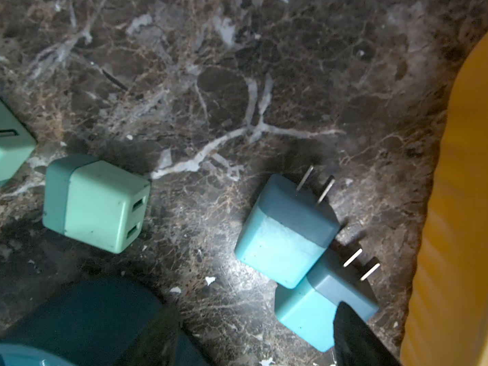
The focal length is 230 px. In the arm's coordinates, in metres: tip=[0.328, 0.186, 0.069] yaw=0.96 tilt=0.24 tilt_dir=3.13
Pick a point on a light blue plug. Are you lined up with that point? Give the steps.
Light blue plug: at (290, 230)
Going straight down, the gripper lands at: (263, 261)
Error right in the image ~ 0.013 m
Error up in the image ~ 0.019 m
Image right, in the arm's axes = (cos(yaw), sin(yaw)) = (cos(0.96), sin(0.96)) = (0.574, 0.819)
Image up, in the arm's axes = (-sin(yaw), cos(yaw)) = (-0.819, 0.574)
Move = error right * image right + error up * image up = 0.013 * (0.574, 0.819) + 0.019 * (-0.819, 0.574) = (-0.008, 0.022) m
Target = tip + move = (0.328, 0.186) + (-0.008, 0.022) = (0.320, 0.208) m
Distance to move = sqrt((-0.008)**2 + 0.022**2) = 0.023 m
Lined up (within 0.02 m)? 0.023 >= 0.02, so no
